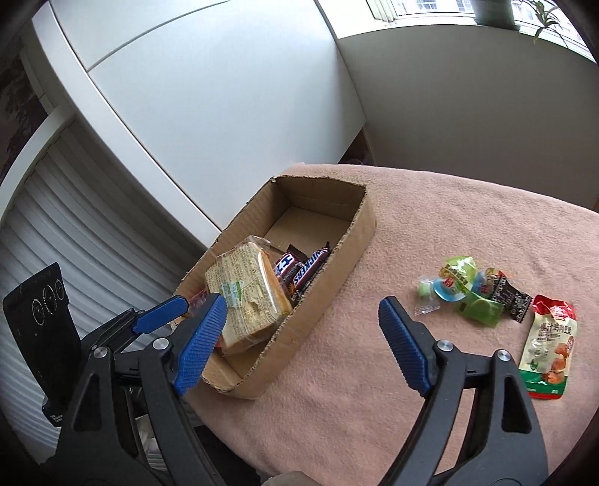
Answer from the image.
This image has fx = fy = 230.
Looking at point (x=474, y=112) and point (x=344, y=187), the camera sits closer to point (x=344, y=187).
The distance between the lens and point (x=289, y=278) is 26.1 centimeters.
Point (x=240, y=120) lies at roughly 37.1 centimeters from the camera.
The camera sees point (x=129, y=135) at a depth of 22.9 centimeters.
